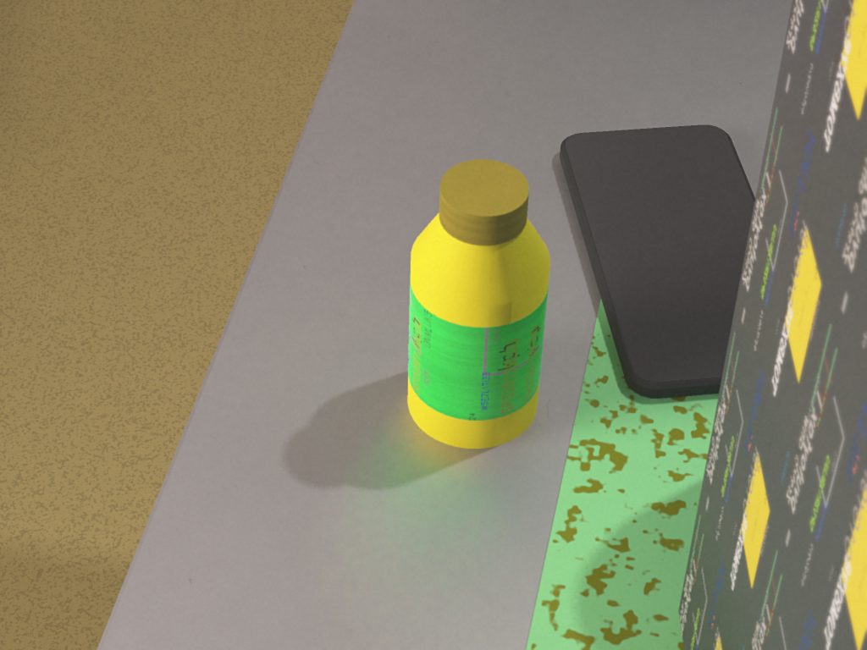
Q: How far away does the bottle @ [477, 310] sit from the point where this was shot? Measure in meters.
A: Roughly 0.637 meters
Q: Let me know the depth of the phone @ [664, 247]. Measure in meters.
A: Roughly 0.754 meters
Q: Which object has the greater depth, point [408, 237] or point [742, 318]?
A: Point [408, 237]
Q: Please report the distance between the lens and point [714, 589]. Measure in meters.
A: Roughly 0.566 meters
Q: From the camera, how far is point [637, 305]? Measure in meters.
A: Roughly 0.729 meters
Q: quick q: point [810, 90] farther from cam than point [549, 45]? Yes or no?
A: No
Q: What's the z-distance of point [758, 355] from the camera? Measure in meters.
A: Roughly 0.503 meters
